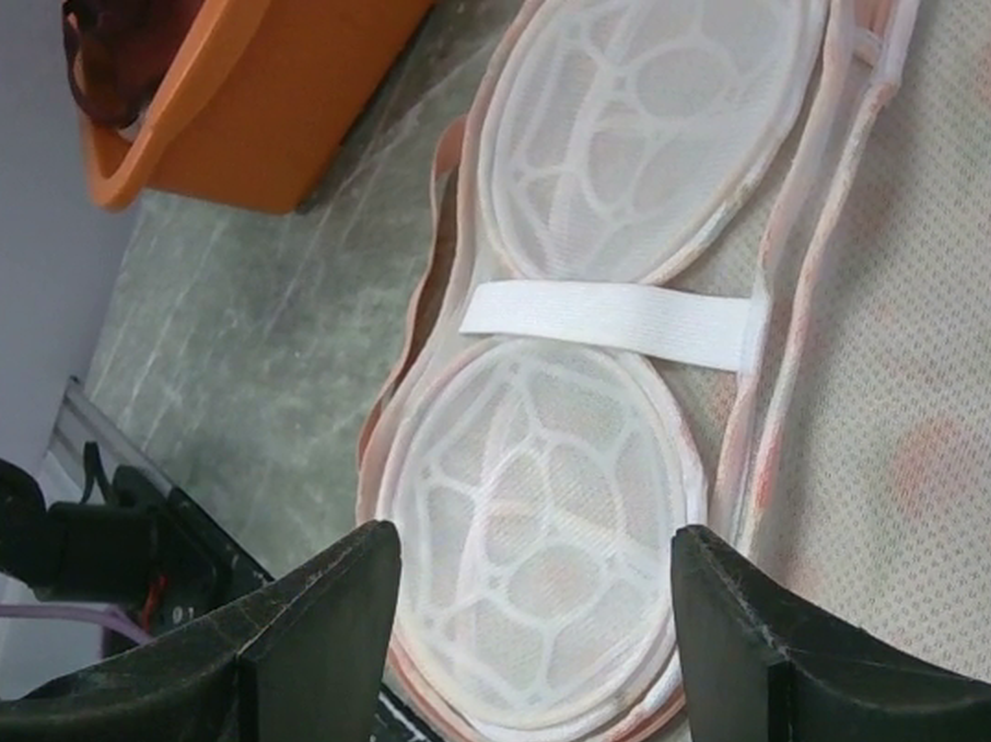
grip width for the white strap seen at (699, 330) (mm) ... 22
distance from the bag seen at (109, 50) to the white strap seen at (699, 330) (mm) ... 429
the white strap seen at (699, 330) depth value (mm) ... 252
